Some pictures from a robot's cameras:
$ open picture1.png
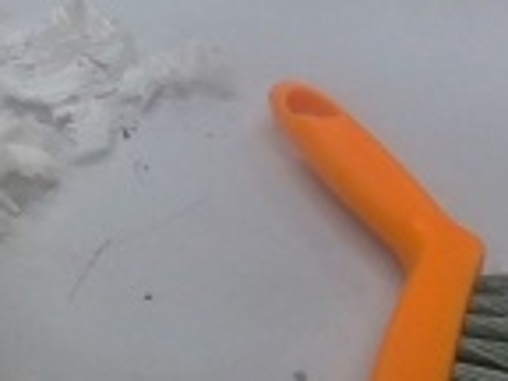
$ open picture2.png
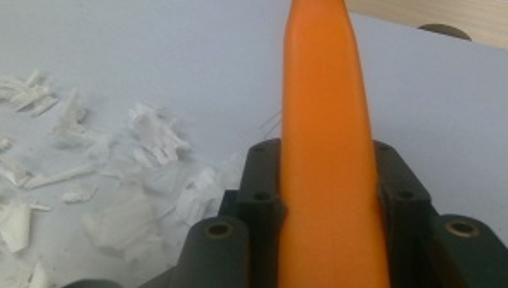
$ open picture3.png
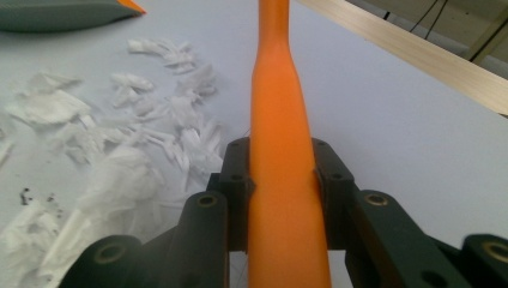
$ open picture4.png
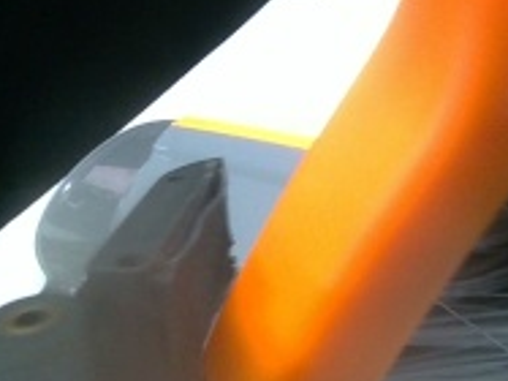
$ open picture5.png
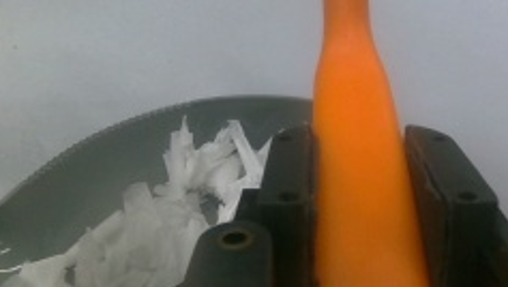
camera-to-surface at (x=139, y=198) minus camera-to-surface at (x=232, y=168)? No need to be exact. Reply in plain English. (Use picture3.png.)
By about 63 mm.
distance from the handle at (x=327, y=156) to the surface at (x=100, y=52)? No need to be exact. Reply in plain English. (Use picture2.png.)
Around 257 mm, point to point.
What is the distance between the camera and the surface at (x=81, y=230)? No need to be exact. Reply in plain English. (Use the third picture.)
It's about 135 mm away.
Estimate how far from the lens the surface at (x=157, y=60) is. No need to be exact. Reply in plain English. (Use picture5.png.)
Looks like 294 mm.
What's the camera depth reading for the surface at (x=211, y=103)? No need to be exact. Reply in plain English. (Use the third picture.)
197 mm from the camera.
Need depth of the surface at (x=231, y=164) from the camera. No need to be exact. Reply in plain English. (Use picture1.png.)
I'd estimate 260 mm.
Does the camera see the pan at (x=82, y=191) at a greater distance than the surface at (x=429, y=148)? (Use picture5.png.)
yep
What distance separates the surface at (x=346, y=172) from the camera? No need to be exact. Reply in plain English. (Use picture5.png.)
Looks like 95 mm.
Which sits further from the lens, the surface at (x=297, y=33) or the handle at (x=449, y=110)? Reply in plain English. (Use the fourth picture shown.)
The surface at (x=297, y=33) sits farther back.
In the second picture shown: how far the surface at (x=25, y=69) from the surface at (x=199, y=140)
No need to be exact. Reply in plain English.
I get 153 mm.
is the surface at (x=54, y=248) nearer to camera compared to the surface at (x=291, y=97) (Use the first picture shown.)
yep
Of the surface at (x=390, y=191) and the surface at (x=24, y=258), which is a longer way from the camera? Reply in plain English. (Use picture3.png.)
I think the surface at (x=390, y=191).
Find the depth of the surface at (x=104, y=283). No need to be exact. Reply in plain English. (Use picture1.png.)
207 mm.
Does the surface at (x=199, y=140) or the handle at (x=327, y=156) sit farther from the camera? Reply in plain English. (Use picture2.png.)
The surface at (x=199, y=140), it's more distant.
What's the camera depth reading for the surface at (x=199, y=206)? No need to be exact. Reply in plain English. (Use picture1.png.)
Roughly 238 mm from the viewpoint.
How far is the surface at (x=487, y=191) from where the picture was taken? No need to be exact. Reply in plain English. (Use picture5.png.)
74 mm, roughly.
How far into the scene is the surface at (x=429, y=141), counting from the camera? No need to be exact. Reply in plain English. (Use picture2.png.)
209 mm or so.
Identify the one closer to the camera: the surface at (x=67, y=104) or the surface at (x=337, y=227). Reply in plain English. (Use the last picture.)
The surface at (x=337, y=227) is the nearer one.
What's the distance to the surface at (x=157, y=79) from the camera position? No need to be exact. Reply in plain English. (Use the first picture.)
Roughly 299 mm.
